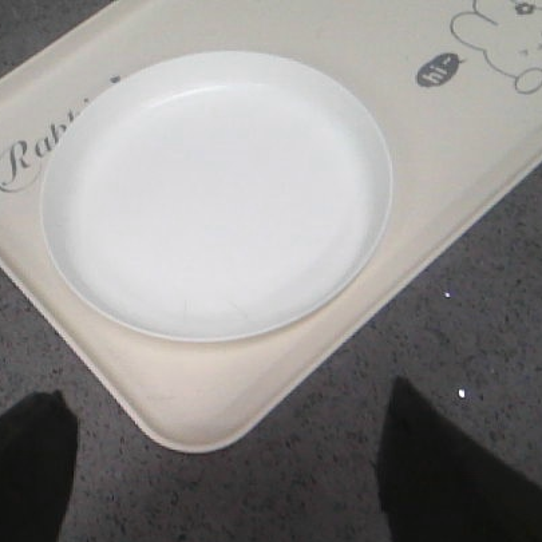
Is the white plate more than 9.9 cm in width? Return a boolean. True
How long would a straight line from the tray at x=474, y=87 to the white plate at x=216, y=193 be? The distance from the tray at x=474, y=87 to the white plate at x=216, y=193 is 16.0 cm.
Along the viewing direction, how far away is the white plate? The white plate is at a depth of 36.0 cm.
